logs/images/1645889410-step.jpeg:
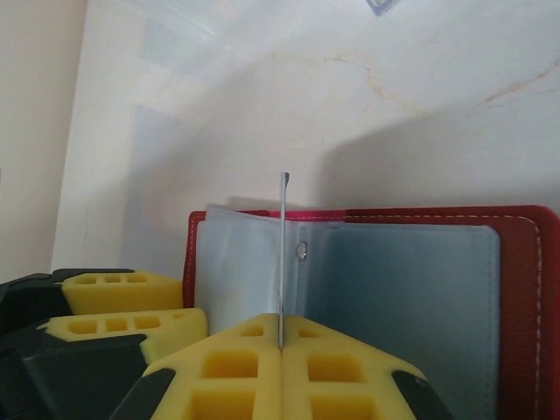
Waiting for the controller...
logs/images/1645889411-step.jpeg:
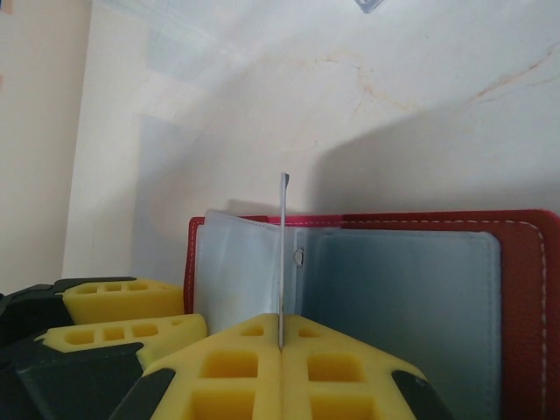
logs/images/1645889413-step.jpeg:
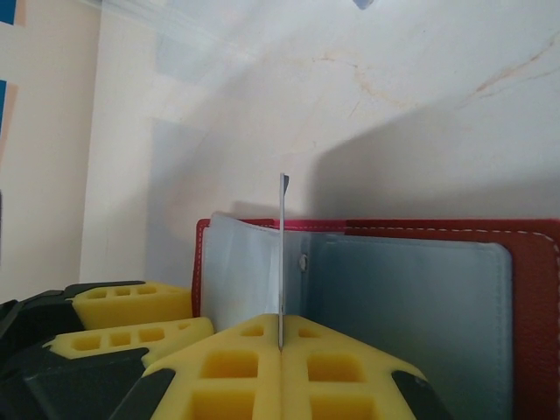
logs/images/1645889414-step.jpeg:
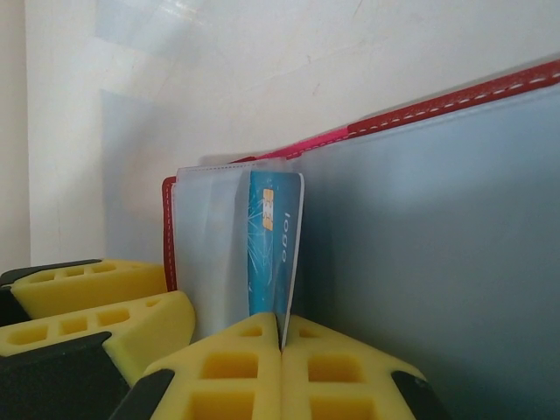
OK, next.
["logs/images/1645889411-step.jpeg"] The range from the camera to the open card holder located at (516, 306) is 7.6 cm.
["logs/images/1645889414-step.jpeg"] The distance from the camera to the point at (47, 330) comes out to 10.6 cm.
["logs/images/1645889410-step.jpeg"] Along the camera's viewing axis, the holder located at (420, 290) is 9.8 cm out.
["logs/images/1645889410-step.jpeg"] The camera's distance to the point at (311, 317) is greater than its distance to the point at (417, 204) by 2.1 cm.
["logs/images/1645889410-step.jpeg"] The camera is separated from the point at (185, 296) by 18.7 cm.
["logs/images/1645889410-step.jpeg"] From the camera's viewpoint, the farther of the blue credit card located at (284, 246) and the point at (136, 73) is the point at (136, 73).
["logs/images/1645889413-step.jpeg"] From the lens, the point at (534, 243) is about 7.1 cm away.
